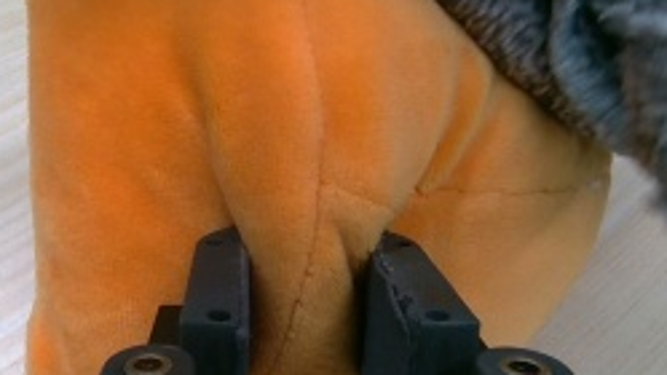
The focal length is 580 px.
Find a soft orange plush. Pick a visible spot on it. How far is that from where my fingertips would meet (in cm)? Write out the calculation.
Where the fingertips would meet: pixel (304, 288), depth ≈ 11.4 cm
Soft orange plush: pixel (269, 97), depth ≈ 9.7 cm
Ahead = object depth - fingertip depth = 9.7 - 11.4 = -1.7 cm
Right of the fingertips ≈ -0.7 cm
Down from the fingertips ≈ -3.3 cm
Total distance = √(ahead² + right² + down²) = √((-1.7)² + (-0.7)² + (-3.3)²) = 3.8 cm
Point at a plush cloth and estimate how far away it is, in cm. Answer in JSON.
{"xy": [649, 25], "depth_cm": 8.6}
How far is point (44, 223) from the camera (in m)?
0.105
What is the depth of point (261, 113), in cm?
9.8
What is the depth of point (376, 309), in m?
0.089
